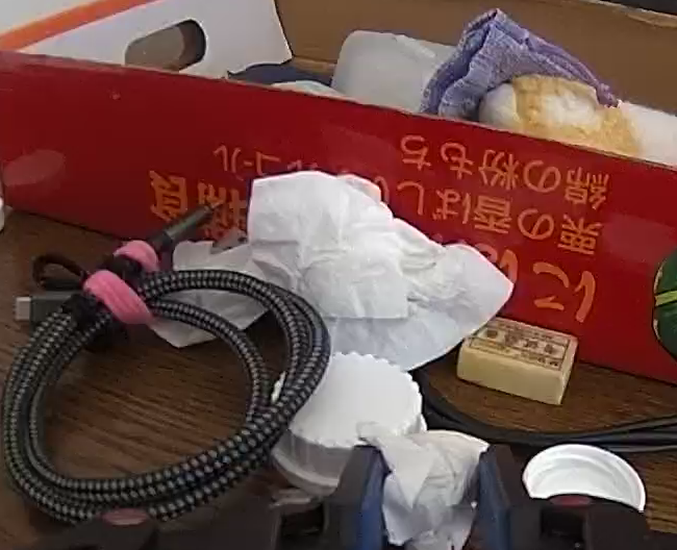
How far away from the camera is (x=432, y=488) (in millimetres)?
132

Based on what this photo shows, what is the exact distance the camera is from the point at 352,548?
93mm

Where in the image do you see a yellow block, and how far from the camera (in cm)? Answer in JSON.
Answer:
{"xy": [519, 358], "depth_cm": 21.3}

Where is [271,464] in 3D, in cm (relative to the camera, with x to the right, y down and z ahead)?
(-1.7, 4.7, 18.9)

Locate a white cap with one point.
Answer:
(581, 478)

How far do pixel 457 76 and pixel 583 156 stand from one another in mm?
80

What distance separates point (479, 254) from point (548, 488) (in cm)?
7.6

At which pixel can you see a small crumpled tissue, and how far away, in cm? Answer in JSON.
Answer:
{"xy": [430, 489], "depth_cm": 13.2}

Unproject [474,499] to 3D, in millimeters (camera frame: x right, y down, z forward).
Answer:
(24, 40, 134)

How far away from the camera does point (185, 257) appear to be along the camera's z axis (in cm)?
24.1

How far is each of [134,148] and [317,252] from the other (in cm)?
8.9

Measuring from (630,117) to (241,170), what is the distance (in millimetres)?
144

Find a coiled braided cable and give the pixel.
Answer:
[159, 395]

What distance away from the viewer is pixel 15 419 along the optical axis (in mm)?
187

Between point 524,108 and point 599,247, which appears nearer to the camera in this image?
point 599,247

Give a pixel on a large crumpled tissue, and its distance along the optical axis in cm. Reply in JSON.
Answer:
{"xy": [368, 259], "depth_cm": 20.9}

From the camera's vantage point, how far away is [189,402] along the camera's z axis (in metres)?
0.212

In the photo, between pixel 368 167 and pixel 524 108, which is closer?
pixel 368 167

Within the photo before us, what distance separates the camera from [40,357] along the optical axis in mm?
203

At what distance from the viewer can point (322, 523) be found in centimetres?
10.0

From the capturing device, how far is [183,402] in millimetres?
212

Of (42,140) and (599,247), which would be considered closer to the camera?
(599,247)

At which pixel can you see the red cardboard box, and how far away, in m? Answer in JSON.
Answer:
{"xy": [325, 125], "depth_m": 0.222}
